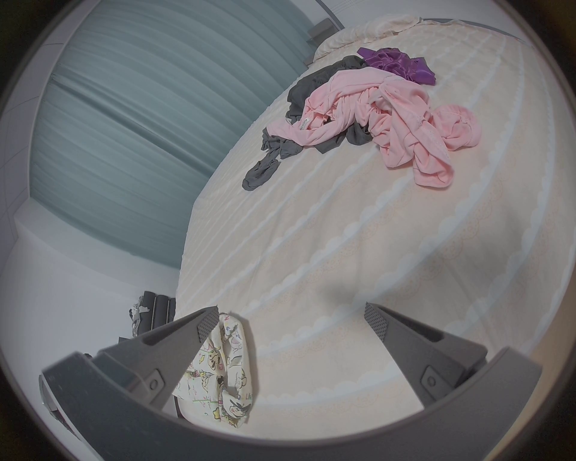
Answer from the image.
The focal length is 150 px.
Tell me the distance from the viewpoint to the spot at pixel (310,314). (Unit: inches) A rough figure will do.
7 inches
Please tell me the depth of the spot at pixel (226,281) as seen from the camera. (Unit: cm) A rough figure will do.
35 centimetres
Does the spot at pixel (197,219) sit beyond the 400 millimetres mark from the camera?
Yes
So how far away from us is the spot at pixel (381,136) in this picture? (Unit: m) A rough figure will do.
0.17 metres
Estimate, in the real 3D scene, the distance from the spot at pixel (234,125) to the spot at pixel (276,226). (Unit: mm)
1378 millimetres
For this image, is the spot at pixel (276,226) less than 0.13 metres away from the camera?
No
